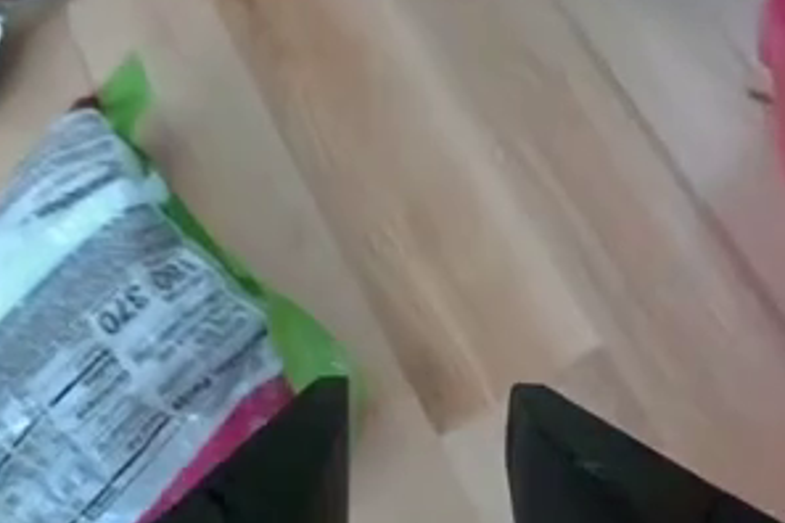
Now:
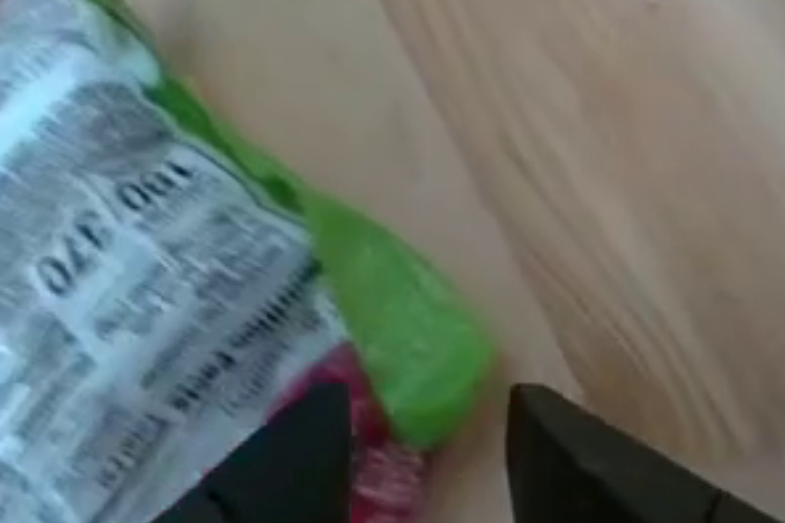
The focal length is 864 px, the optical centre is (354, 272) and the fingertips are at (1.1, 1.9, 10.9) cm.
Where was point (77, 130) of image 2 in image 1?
[127, 234]
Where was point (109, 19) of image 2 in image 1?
[134, 153]
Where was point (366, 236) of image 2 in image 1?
[296, 316]
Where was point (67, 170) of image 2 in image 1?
[120, 259]
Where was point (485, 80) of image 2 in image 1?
[355, 209]
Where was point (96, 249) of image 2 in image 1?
[137, 309]
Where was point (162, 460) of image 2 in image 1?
[164, 440]
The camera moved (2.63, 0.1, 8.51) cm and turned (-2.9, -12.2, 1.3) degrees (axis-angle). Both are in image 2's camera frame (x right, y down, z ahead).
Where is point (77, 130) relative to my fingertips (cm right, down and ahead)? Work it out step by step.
Match in image 1: (127, 234)
Lens distortion: small
Corrected for the turn = (127, 234) rotated by (2.9, 12.2, -1.3) degrees = (314, 195)
Parallax in x = 314 - 77 = 237 px
Pixels from centre = 314 - 354 = -40 px
Depth = (focal length × move right - pixels from centre × move ahead) / parallax = (864 × 2.63 - (-40) × 8.51) / 237 = (2272.32 - (-340.4)) / 237 = 2612.72 / 237 = 11.0 cm
Right of the camera = (x - centre x) × depth / focal length = (77 - 354) × 11.0 / 864 = -3.5 cm
Down from the camera = (y - centre y) × depth / focal length = (130 - 272) × 11.0 / 864 = -1.8 cm
From the fingertips = (right, down, depth) - fingertips = (-3.5, -1.8, 11.0) - (1.1, 1.9, 10.9) = (-4.6, -3.7, 0.1) cm
Between the fingers? no
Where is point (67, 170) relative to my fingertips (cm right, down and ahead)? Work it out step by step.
Match in image 1: (120, 259)
Lens distortion: small
Corrected for the turn = (120, 259) rotated by (2.9, 12.2, -1.3) degrees = (308, 219)
Parallax in x = 308 - 67 = 241 px
Pixels from centre = 308 - 354 = -46 px
Depth = (focal length × move right - pixels from centre × move ahead) / parallax = (864 × 2.63 - (-46) × 8.51) / 241 = (2272.32 - (-391.46)) / 241 = 2663.78 / 241 = 11.1 cm
Right of the camera = (x - centre x) × depth / focal length = (67 - 354) × 11.1 / 864 = -3.7 cm
Down from the camera = (y - centre y) × depth / focal length = (170 - 272) × 11.1 / 864 = -1.3 cm
From the fingertips = (right, down, depth) - fingertips = (-3.7, -1.3, 11.1) - (1.1, 1.9, 10.9) = (-4.8, -3.2, 0.2) cm
Between the fingers? no
